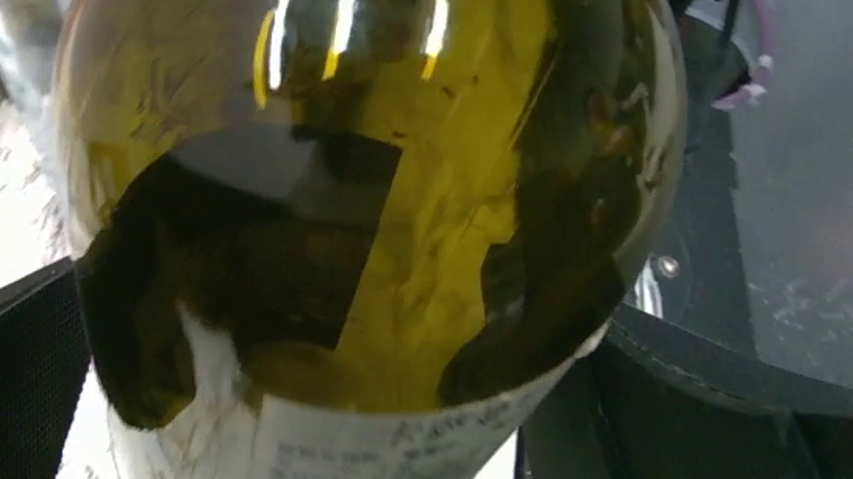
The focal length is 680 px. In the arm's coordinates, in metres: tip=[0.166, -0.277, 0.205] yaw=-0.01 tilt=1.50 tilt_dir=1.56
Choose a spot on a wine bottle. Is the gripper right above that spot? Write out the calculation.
Wine bottle: at (367, 85)
Spot straight below the gripper: (276, 470)
Error right in the image ~ 0.003 m
Error up in the image ~ -0.027 m (as if seen from straight overhead; perspective puts the point's pixel above the landing spot)
Image right, in the arm's axes = (cos(yaw), sin(yaw)) = (cos(-0.01), sin(-0.01)) = (1.000, -0.010)
Image up, in the arm's axes = (-sin(yaw), cos(yaw)) = (0.010, 1.000)
Move = error right * image right + error up * image up = 0.003 * (1.000, -0.010) + (-0.027) * (0.010, 1.000) = (0.003, -0.027) m
Target = tip + move = (0.166, -0.277) + (0.003, -0.027) = (0.169, -0.304) m
Length of the move = sqrt(0.003**2 + (-0.027)**2) = 0.027 m
Lined up (within 0.02 m)? 0.027 >= 0.02, so no
